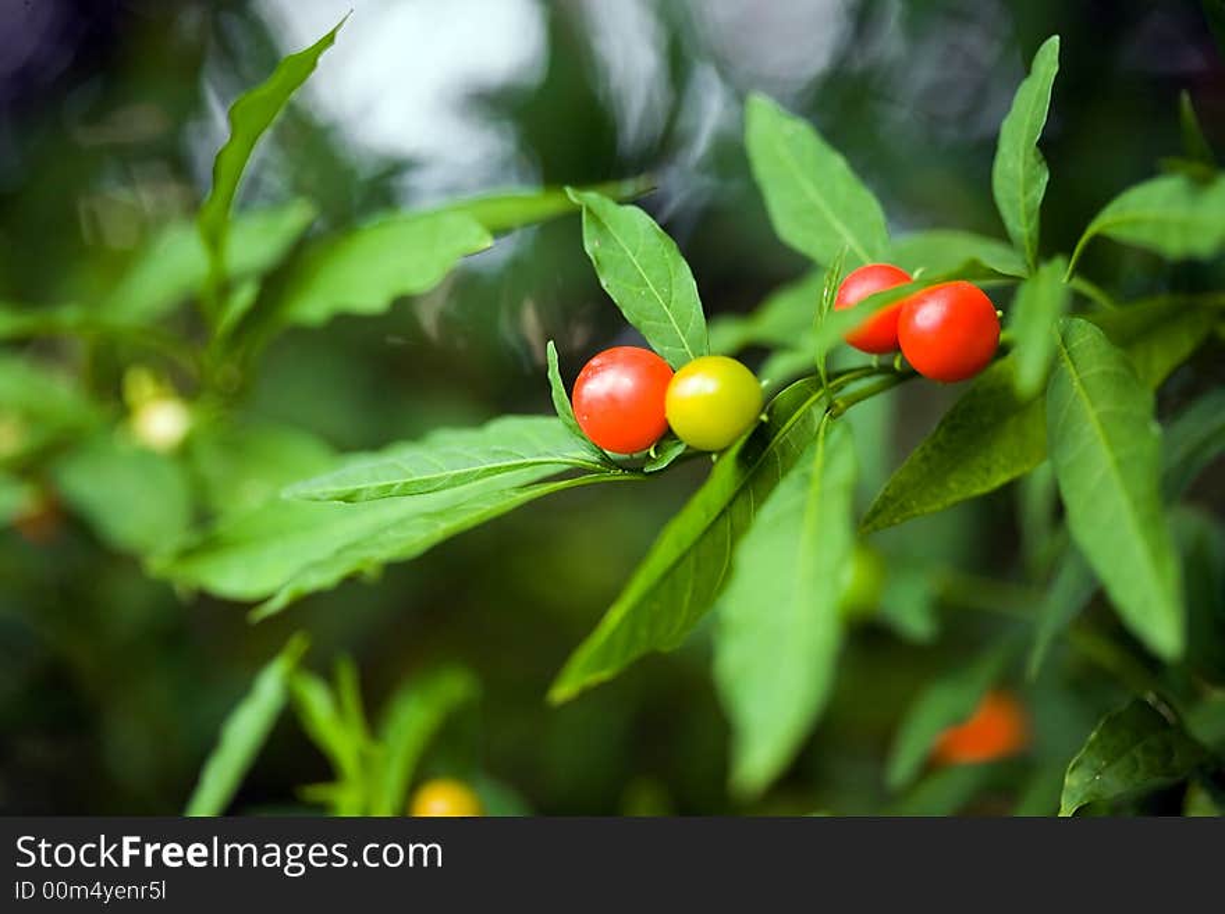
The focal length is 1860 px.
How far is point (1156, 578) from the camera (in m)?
0.20
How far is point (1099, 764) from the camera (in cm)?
26.1
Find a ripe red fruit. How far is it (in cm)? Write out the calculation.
Location: (622, 398)
Edges: (614, 452), (631, 347)
Size in pixels = sqrt((631 - 614)^2 + (452 - 347)^2) = 106 px
True size: about 1.4 cm
Distance from the camera = focal length * true size / size in pixels = 1860 * 1.4 / 106 = 24.6 cm
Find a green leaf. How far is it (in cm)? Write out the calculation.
Location: (340, 539)
Edges: (160, 576), (636, 476)
Size in pixels = sqrt((636 - 160)^2 + (576 - 476)^2) = 486 px
True size: about 7.7 cm
Distance from the camera = focal length * true size / size in pixels = 1860 * 7.7 / 486 = 29.5 cm
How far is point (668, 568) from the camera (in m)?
0.23
